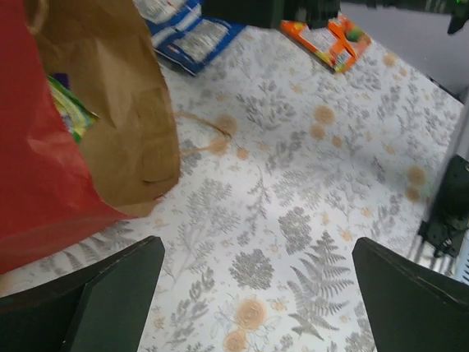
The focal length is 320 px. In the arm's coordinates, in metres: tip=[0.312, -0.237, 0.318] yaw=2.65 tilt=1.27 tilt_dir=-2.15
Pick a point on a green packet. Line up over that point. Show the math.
Green packet: pixel (77, 118)
Going straight down, the gripper lands at: (200, 298)
Error right in the picture ≈ -0.184 m
Error up in the picture ≈ 0.225 m
Picture right, in the arm's axes = (cos(yaw), sin(yaw)) = (cos(2.65), sin(2.65)) = (-0.882, 0.472)
Picture up, in the arm's axes = (-sin(yaw), cos(yaw)) = (-0.472, -0.882)
Move = error right * picture right + error up * picture up = -0.184 * (-0.882, 0.472) + 0.225 * (-0.472, -0.882) = (0.056, -0.285) m
New position = tip + move = (0.312, -0.237) + (0.056, -0.285) = (0.368, -0.522) m
Length of the move = sqrt(0.056^2 + (-0.285)^2) = 0.290 m
Already lined up (within 0.02 m)? 0.290 >= 0.02, so no
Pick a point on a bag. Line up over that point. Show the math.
Bag: pixel (64, 191)
Going straight down, the gripper lands at: (200, 298)
Error right in the picture ≈ -0.115 m
Error up in the picture ≈ 0.050 m
Picture right, in the arm's axes = (cos(yaw), sin(yaw)) = (cos(2.65), sin(2.65)) = (-0.882, 0.472)
Picture up, in the arm's axes = (-sin(yaw), cos(yaw)) = (-0.472, -0.882)
Move = error right * picture right + error up * picture up = -0.115 * (-0.882, 0.472) + 0.050 * (-0.472, -0.882) = (0.078, -0.098) m
New position = tip + move = (0.312, -0.237) + (0.078, -0.098) = (0.390, -0.335) m
Length of the move = sqrt(0.078^2 + (-0.098)^2) = 0.125 m
Already lined up (within 0.02 m)? 0.125 >= 0.02, so no
